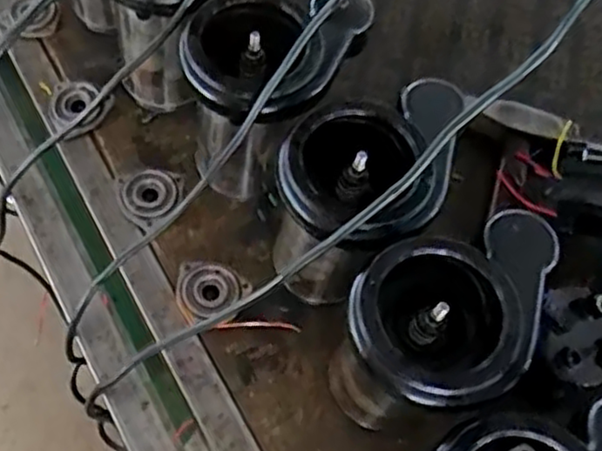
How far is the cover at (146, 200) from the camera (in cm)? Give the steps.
Edges: (117, 195), (183, 195)
True size ≈ 6.6 cm
Apparent size = 183 - 117 = 66 px
Focal length ≈ 700 px
Depth = focal length * true size / apparent size = 700 * 6.6 / 66 = 70.0 cm
